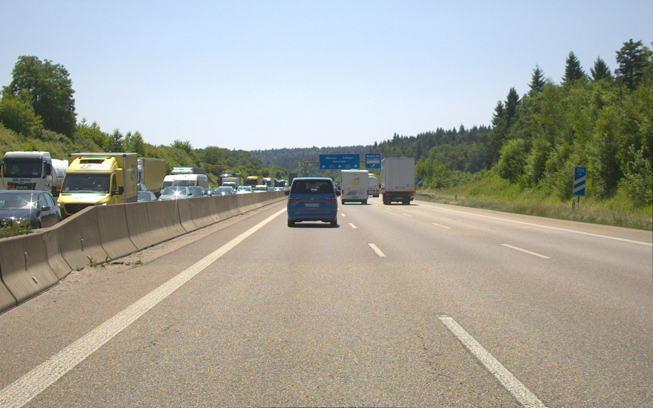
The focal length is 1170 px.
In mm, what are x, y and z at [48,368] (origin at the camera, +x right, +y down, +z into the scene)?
(-2285, 1383, 9654)

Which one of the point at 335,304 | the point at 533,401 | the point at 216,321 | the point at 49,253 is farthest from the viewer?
the point at 49,253

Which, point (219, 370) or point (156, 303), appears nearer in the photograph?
point (219, 370)

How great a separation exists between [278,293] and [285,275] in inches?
116

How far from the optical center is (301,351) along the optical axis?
1055cm

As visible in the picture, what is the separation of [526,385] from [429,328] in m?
3.36

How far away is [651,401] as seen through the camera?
324 inches

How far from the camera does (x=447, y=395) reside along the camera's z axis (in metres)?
8.37

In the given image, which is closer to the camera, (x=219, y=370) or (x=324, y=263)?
(x=219, y=370)

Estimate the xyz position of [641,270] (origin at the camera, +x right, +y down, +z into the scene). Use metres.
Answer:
(5.56, 1.23, 20.40)

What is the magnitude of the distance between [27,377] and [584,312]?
23.5ft

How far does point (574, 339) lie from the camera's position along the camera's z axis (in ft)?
37.6

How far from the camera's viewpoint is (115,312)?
13754 millimetres

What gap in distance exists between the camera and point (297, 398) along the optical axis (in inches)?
329

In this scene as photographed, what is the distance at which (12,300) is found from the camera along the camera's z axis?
45.8 feet

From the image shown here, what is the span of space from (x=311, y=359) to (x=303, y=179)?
3212 cm

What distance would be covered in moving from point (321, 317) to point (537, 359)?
3644mm

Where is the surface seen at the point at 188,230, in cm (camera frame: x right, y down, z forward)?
(-412, 90, 3537)

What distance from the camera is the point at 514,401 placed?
821cm

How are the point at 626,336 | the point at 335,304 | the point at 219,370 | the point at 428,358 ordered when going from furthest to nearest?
the point at 335,304, the point at 626,336, the point at 428,358, the point at 219,370

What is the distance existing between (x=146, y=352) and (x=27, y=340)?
1.45m

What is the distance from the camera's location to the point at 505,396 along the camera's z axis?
8.28m
